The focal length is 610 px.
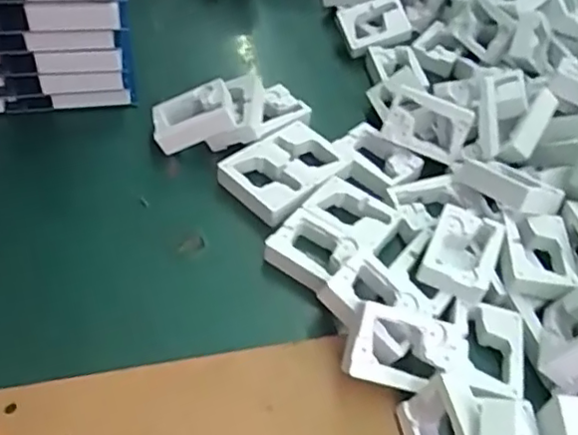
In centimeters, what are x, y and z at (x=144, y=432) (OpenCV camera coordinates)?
(-7.2, 10.8, 30.5)

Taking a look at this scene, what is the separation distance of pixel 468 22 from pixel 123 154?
319 millimetres

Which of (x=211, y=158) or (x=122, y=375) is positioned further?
(x=211, y=158)

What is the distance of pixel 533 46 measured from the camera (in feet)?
1.630

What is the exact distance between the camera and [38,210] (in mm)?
410

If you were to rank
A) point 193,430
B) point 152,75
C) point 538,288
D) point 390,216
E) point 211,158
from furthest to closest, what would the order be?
point 152,75
point 211,158
point 390,216
point 538,288
point 193,430

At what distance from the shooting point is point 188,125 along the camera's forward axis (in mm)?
432

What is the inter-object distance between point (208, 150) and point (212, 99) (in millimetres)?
37

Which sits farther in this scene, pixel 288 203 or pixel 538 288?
pixel 288 203

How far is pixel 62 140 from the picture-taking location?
45.1 centimetres

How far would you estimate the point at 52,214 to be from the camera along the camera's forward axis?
40.4cm

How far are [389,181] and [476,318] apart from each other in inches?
4.63

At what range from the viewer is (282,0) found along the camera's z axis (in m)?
0.609

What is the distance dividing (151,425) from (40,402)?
59mm

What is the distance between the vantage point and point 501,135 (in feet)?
1.468

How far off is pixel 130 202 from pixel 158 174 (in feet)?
0.118

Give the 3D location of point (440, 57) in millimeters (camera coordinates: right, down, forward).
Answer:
(134, -141, 535)

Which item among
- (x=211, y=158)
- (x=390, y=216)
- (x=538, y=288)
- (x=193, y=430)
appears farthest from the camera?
(x=211, y=158)

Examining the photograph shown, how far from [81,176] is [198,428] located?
0.203 metres

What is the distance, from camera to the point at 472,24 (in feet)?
1.752

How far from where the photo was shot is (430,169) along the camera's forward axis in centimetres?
43.9

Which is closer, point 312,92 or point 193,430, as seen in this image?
point 193,430

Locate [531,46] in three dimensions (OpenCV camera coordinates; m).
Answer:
(0.198, -0.139, 0.496)
